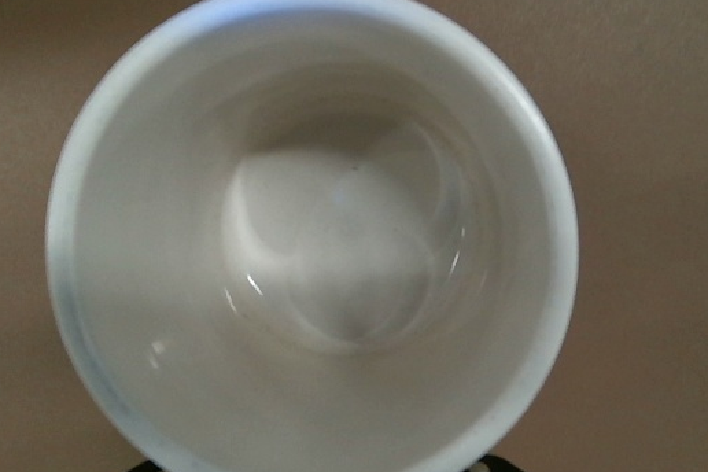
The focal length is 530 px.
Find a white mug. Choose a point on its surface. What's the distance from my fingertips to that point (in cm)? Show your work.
Where the fingertips would meet: pixel (337, 419), depth ≈ 16.4 cm
White mug: pixel (312, 222), depth ≈ 17.3 cm
Ahead = object depth - fingertip depth = 17.3 - 16.4 = 0.9 cm
Right of the fingertips ≈ -0.9 cm
Down from the fingertips ≈ -6.1 cm
Straight-line distance = sqrt(ahead^2 + right^2 + down^2) = sqrt(0.9^2 + (-0.9)^2 + (-6.1)^2) = 6.2 cm
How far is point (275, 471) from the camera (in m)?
0.097
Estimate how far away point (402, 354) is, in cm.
16.5
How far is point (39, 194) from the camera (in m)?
0.217
